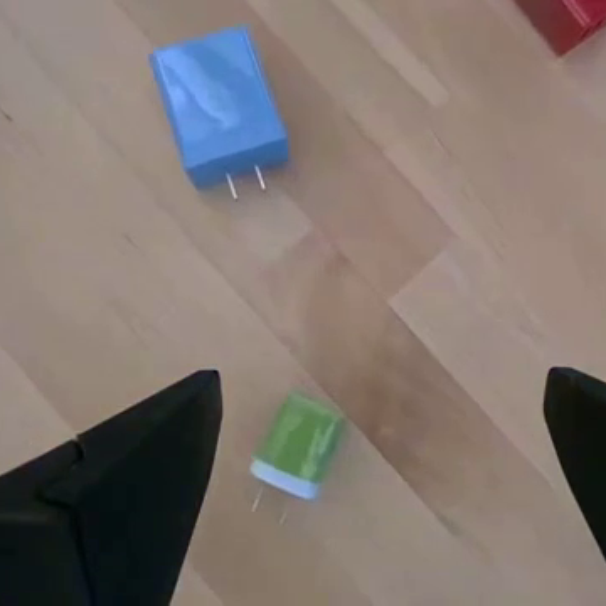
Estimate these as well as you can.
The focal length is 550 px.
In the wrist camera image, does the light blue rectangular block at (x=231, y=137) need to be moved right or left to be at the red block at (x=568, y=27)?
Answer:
right
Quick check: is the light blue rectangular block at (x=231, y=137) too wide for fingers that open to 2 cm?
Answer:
Yes.
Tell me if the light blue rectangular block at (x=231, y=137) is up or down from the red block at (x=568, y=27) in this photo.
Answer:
down
